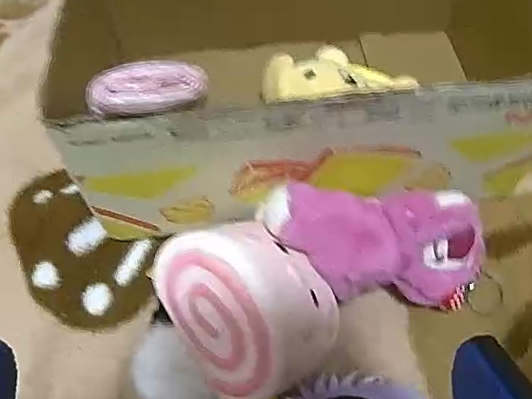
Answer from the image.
After spinning the image a full circle, would the bright pink plush lie left or right of centre?
=> Right.
Is the bright pink plush farther from the right or left edge of the photo?
=> Left.
